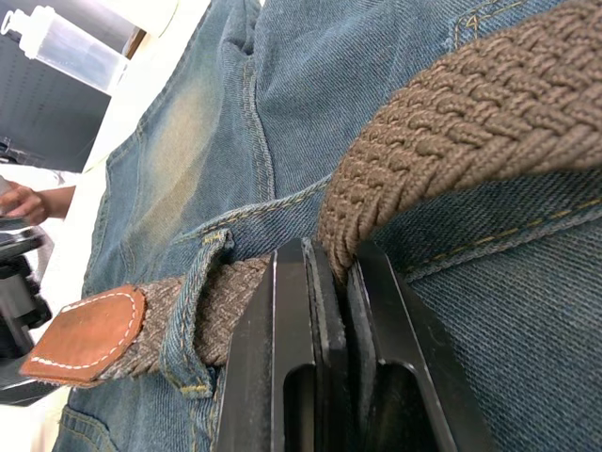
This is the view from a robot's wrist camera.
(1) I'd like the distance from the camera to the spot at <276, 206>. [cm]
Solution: The picture puts the spot at <276, 206> at a depth of 12 cm.
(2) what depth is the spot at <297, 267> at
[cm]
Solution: Looking through the camera, the spot at <297, 267> is about 7 cm away.
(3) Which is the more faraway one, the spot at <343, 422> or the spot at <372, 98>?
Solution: Looking at the spot at <343, 422> and the spot at <372, 98>, the one further back is the spot at <372, 98>.
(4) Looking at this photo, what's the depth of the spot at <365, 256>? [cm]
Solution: The estimated depth of the spot at <365, 256> from the camera is 7 cm.
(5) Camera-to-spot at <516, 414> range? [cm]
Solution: From where the picture was taken, the spot at <516, 414> is about 7 cm away.
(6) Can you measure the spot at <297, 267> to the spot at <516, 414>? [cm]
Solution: The distance separating the spot at <297, 267> and the spot at <516, 414> is roughly 5 cm.
